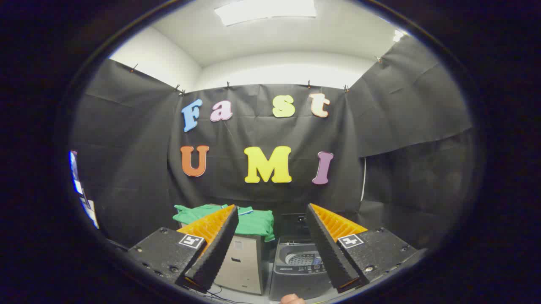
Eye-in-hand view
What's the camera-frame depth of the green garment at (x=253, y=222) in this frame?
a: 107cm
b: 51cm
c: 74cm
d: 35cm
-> b
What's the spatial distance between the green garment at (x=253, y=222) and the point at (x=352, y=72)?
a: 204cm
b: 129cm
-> a
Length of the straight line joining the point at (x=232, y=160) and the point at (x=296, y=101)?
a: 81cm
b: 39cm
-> a
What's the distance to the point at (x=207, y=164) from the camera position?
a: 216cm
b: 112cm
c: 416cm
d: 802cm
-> b
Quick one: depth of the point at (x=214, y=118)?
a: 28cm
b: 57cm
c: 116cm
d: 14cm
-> c
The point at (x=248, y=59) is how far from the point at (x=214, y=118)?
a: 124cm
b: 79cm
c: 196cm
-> a
